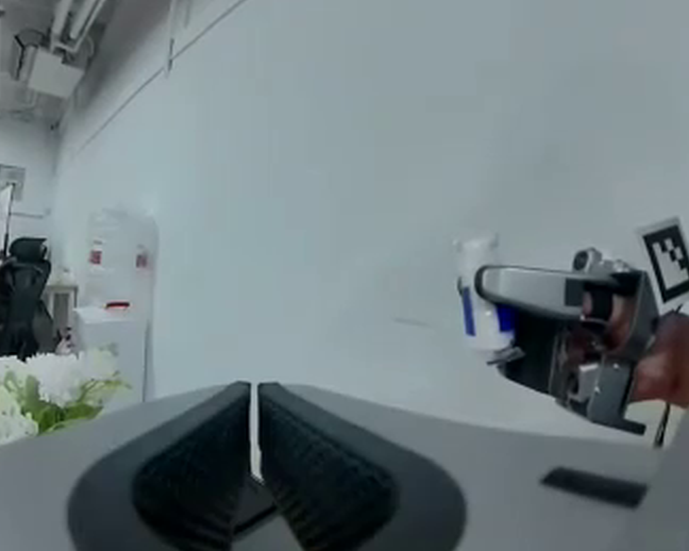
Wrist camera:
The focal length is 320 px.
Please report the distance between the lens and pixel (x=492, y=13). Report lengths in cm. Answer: 53.9
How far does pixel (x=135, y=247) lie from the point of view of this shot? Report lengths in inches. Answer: 47.2
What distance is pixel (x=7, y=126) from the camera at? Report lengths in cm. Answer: 270.3
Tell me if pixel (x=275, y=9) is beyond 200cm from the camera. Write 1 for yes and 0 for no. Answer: 0
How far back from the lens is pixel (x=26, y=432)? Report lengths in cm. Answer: 15.8
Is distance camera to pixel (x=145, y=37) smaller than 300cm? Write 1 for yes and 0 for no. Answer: 1
